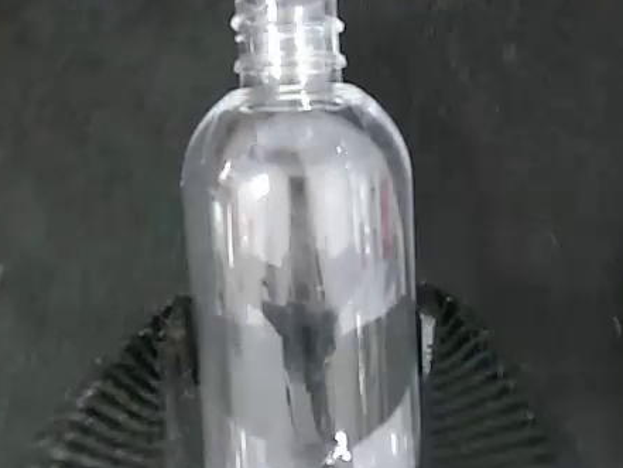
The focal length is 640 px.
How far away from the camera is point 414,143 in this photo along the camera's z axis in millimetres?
141

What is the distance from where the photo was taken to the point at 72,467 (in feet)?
0.292

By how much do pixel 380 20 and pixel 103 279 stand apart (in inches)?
3.29

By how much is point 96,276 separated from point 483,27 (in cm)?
10.1

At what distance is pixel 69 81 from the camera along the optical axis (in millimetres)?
134

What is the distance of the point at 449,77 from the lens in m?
0.138

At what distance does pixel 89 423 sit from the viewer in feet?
0.314

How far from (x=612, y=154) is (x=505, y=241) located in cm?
3.0

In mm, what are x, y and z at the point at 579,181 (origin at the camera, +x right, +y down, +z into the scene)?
(61, -12, 146)

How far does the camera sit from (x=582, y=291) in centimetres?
15.4

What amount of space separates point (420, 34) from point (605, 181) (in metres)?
0.055

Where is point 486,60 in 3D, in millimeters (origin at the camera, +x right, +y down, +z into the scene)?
(38, -37, 137)

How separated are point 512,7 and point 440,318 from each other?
0.068 meters

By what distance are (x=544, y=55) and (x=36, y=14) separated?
0.106 meters

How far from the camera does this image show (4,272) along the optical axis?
145 millimetres

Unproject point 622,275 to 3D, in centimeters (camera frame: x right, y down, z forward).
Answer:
(7.4, 1.0, 15.3)

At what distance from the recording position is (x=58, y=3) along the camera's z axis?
0.129 meters

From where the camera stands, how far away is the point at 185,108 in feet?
0.448
